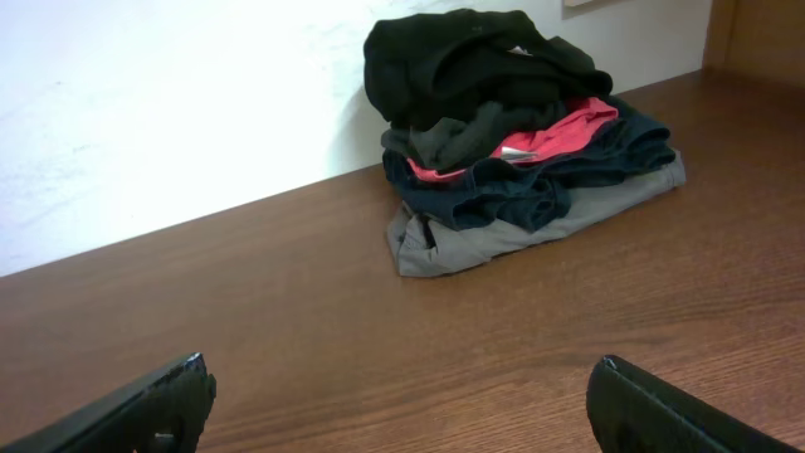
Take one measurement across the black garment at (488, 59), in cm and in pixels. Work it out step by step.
Actual size ≈ 21.7 cm
Edges: (365, 81), (571, 46)
Size in pixels = √((571 - 365)² + (81 - 46)²) = 209 px
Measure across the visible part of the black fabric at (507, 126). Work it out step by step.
Actual size ≈ 16.5 cm
Edges: (405, 154), (566, 110)
Size in pixels = √((566 - 405)² + (154 - 110)²) = 167 px
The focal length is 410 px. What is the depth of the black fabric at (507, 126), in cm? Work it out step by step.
Depth = focal length × actual size / size in pixels = 410 × 16.5 / 167 = 40.5 cm
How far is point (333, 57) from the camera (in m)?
0.541
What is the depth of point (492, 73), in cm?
37.0
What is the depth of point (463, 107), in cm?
38.0
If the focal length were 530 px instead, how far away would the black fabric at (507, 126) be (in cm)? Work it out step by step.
Depth = focal length × actual size / size in pixels = 530 × 16.5 / 167 = 52.4 cm
